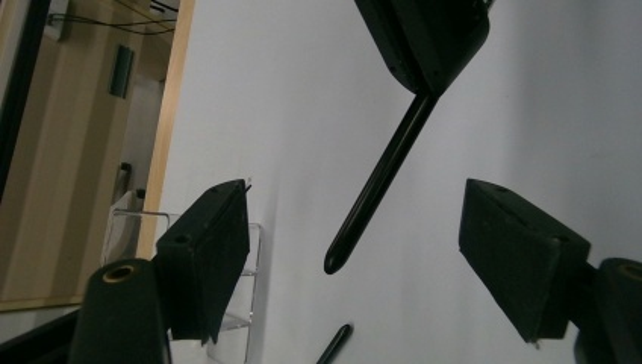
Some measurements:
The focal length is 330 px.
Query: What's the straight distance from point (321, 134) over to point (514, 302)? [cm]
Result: 20.6
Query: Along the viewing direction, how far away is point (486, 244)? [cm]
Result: 8.7
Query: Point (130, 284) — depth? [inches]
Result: 2.4
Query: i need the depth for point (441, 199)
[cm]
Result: 19.8
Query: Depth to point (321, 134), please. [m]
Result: 0.267
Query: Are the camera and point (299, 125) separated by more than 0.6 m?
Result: No.
